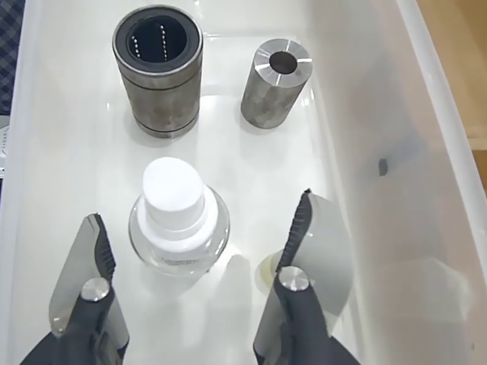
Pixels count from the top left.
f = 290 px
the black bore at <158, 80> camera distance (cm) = 16
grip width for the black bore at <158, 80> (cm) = 5
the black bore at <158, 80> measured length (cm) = 8
